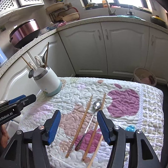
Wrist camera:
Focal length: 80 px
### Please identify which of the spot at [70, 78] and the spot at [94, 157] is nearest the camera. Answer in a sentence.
Between the spot at [70, 78] and the spot at [94, 157], the one closer to the camera is the spot at [94, 157].

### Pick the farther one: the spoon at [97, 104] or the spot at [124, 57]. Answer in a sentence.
Measured from the camera, the farther of the spoon at [97, 104] and the spot at [124, 57] is the spot at [124, 57].

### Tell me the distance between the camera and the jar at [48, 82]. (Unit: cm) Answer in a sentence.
The range from the camera to the jar at [48, 82] is 31.2 cm.

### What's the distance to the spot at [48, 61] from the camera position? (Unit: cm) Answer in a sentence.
Seen from the camera, the spot at [48, 61] lies at a depth of 66.4 cm.

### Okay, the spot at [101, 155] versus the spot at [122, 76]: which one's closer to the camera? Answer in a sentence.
Comparing the spot at [101, 155] and the spot at [122, 76], the smaller distance from the camera belongs to the spot at [101, 155].

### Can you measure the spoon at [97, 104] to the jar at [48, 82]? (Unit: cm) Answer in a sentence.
The real-world distance between the spoon at [97, 104] and the jar at [48, 82] is approximately 21.3 cm.

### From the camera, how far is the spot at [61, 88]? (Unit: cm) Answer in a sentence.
From where the picture was taken, the spot at [61, 88] is about 37.4 cm away.

